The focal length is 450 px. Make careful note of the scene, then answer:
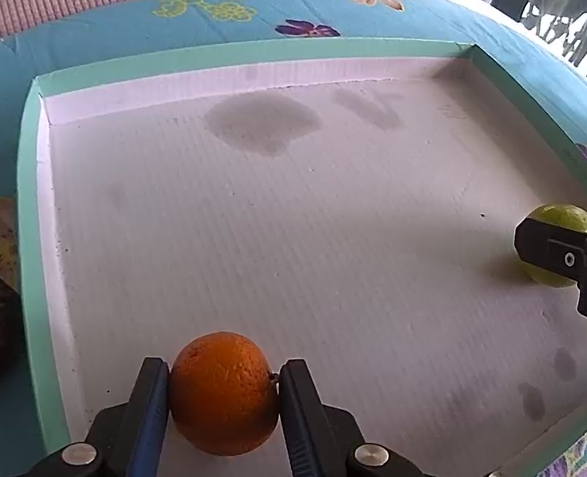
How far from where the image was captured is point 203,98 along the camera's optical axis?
22.9 cm

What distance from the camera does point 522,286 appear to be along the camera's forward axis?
0.646 ft

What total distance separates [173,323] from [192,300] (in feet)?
0.038

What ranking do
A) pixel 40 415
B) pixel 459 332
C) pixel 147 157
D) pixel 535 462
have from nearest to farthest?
pixel 40 415, pixel 535 462, pixel 459 332, pixel 147 157

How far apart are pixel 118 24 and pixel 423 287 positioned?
26.5 cm

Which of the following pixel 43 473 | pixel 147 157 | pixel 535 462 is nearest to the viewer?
pixel 43 473

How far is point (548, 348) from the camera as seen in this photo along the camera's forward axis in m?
0.179

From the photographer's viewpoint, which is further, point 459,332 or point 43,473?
point 459,332

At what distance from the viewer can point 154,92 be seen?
21.5 centimetres

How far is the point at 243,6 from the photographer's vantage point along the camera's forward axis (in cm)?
31.5

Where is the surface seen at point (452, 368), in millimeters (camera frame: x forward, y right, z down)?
(165, 65, 50)

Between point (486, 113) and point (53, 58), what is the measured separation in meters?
0.291

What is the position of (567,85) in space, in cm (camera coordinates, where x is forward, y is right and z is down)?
(35.5, 27.1, -14.6)

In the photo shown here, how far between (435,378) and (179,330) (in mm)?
99

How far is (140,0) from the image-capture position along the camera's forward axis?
0.990ft

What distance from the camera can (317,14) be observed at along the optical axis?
326 millimetres

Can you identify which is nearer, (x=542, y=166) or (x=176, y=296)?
(x=176, y=296)

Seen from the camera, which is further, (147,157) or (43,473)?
(147,157)

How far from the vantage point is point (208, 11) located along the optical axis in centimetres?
30.1

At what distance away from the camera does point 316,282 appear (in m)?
0.175

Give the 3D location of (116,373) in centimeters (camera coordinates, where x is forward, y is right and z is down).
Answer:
(13.7, -5.9, 4.6)

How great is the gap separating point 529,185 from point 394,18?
20.0 cm

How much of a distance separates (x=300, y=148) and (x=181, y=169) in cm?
6.1
